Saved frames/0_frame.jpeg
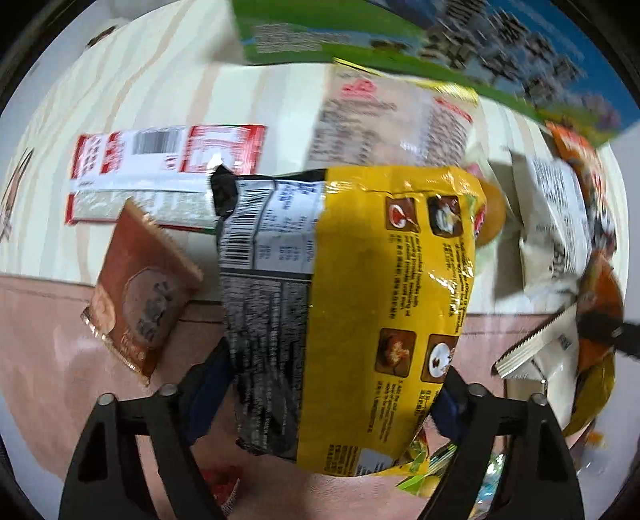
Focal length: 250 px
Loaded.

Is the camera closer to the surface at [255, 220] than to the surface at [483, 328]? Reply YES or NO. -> YES.
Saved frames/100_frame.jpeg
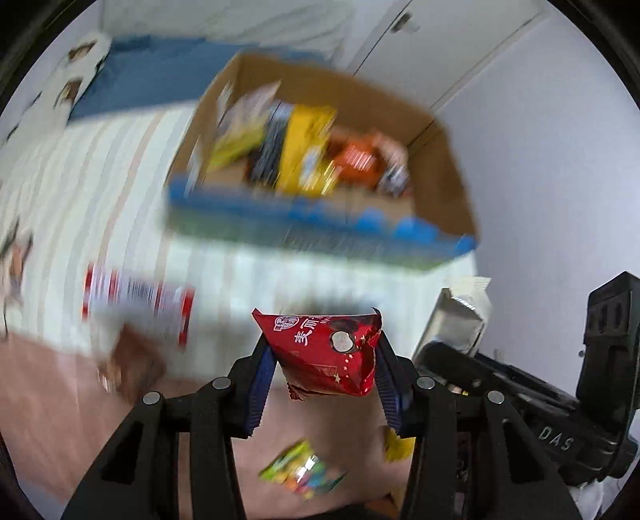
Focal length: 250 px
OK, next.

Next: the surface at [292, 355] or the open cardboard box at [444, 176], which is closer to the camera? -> The surface at [292, 355].
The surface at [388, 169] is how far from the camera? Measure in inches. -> About 14.3 inches.
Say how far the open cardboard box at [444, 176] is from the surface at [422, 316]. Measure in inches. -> About 9.1 inches.
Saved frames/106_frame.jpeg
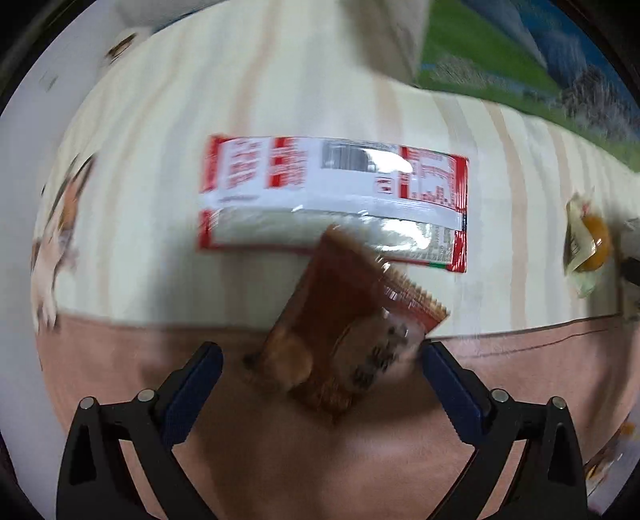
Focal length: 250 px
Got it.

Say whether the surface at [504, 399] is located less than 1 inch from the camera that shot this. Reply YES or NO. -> NO.
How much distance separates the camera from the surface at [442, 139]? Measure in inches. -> About 4.7 inches.
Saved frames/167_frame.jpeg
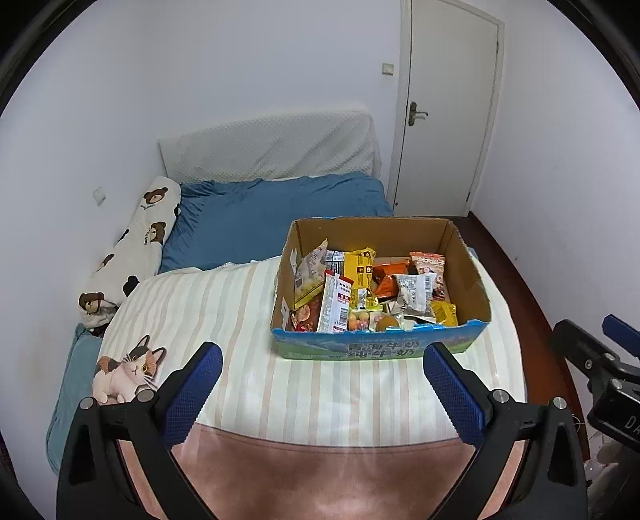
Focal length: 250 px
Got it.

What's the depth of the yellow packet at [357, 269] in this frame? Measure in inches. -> About 19.9 inches.
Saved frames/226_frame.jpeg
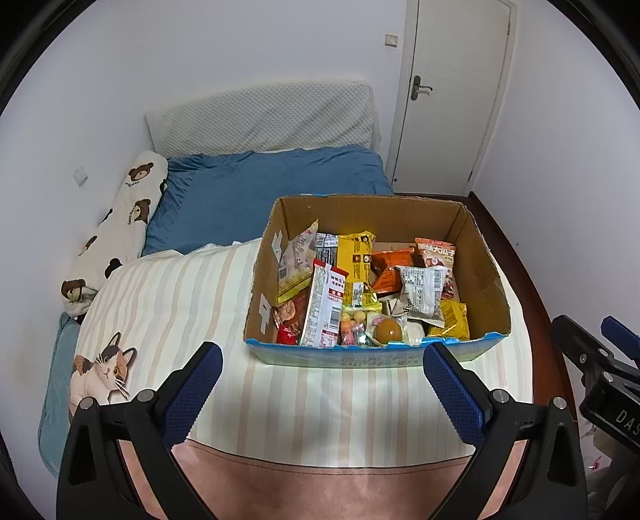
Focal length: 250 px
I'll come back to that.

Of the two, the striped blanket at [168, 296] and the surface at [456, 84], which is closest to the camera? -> The striped blanket at [168, 296].
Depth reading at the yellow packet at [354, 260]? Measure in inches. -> About 16.5 inches.
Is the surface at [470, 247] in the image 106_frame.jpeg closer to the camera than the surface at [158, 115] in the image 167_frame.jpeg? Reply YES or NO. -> YES.
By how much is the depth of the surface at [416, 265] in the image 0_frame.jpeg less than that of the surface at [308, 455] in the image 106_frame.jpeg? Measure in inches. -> 2.2 inches.
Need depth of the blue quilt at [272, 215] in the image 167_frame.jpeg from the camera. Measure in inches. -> About 53.6 inches.
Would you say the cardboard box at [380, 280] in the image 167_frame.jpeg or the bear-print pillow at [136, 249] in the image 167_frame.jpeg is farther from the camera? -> The bear-print pillow.
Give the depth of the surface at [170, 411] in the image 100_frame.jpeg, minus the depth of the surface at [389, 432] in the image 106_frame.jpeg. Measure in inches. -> -2.6 inches.
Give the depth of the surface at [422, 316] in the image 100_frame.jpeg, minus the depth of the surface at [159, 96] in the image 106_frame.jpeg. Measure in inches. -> 9.4 inches.
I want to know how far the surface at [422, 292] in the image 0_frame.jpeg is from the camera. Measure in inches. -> About 2.8 inches.
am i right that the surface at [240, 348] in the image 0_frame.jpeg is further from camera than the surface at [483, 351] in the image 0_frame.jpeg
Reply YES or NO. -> NO.
